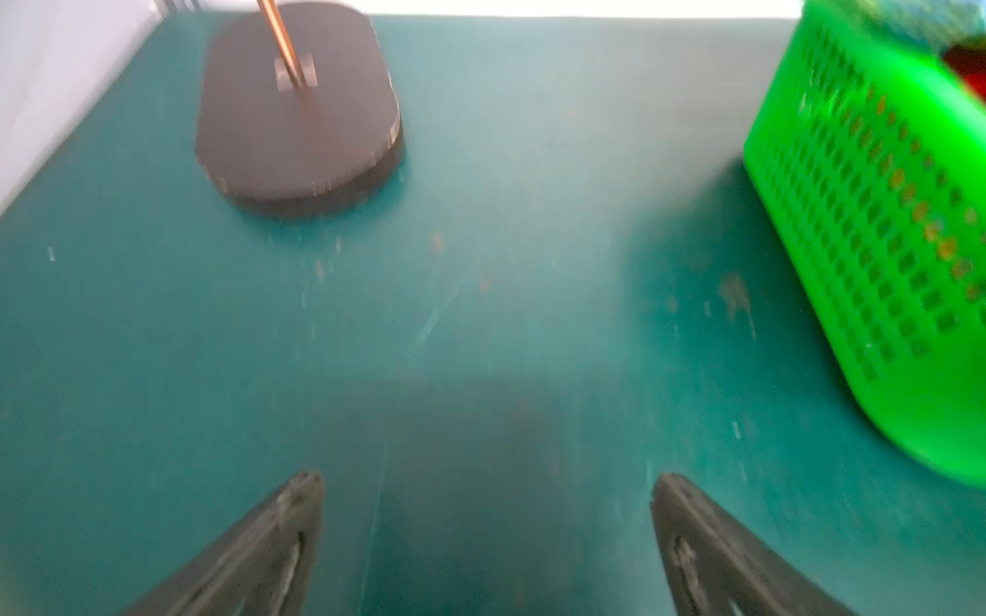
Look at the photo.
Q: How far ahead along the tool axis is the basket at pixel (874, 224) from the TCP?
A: Around 0.069 metres.
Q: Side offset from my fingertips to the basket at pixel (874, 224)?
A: Right 0.150 metres.
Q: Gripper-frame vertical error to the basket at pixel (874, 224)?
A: Up 0.052 metres.
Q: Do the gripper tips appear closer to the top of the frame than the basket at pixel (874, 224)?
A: No.
